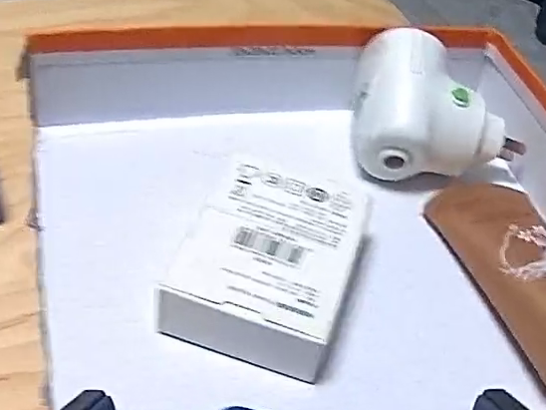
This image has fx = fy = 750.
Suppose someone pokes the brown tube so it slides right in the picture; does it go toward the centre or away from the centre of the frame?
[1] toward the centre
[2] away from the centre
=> [2]
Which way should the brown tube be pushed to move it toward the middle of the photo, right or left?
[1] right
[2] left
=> [2]
